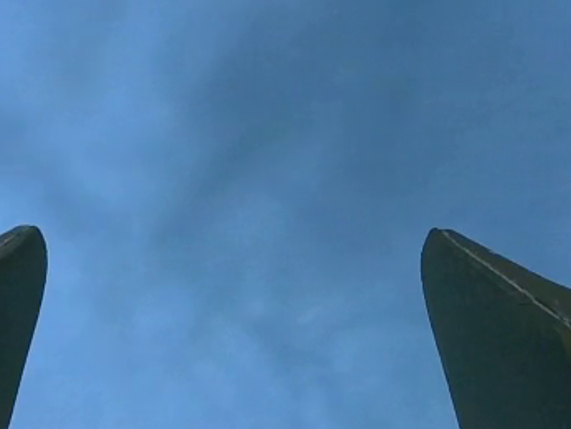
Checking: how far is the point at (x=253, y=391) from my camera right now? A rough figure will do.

0.26 m

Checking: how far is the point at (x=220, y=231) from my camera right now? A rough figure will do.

0.24 m

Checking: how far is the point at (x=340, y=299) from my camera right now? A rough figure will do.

0.25 m

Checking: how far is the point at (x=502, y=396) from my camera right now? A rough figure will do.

0.11 m

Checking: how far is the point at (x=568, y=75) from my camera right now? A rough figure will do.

0.23 m

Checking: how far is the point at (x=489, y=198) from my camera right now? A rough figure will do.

0.24 m

